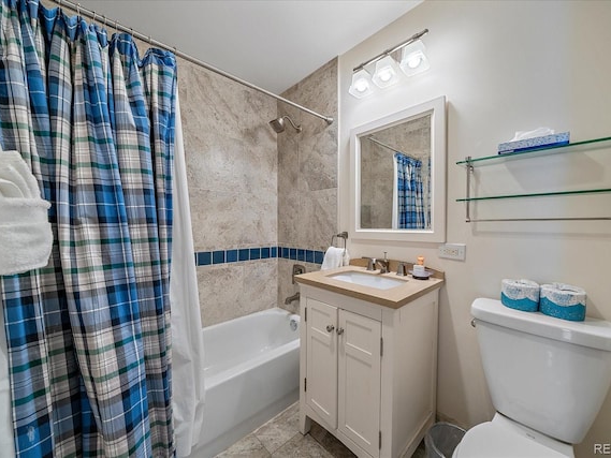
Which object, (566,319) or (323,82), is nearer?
(566,319)

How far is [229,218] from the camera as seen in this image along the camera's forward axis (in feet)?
6.86

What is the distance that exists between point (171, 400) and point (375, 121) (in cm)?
176

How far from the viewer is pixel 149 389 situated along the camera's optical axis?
3.12 feet

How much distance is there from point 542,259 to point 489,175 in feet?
1.41

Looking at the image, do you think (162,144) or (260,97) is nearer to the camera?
(162,144)

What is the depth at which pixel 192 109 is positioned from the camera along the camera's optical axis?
1885mm

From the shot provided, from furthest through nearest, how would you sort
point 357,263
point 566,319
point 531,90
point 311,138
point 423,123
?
point 311,138 → point 357,263 → point 423,123 → point 531,90 → point 566,319

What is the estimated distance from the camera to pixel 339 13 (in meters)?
1.41

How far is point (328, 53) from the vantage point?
175cm

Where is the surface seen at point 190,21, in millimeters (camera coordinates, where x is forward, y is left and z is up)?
(1531, 688, 1257)

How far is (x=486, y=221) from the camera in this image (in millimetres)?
1121

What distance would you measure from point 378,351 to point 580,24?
1.54 meters

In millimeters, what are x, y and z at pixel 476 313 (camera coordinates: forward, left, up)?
(963, -707, -349)

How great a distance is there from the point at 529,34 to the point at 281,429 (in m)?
2.36

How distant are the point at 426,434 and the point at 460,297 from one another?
2.20ft

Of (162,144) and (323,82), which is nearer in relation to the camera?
(162,144)

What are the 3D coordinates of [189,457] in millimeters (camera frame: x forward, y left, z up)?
(1256, 570, -1138)

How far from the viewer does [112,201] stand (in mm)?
859

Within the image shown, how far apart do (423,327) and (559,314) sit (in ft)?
1.68

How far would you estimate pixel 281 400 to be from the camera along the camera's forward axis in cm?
161

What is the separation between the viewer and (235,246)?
2.13 m

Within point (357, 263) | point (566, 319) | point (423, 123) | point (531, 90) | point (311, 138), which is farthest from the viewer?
point (311, 138)
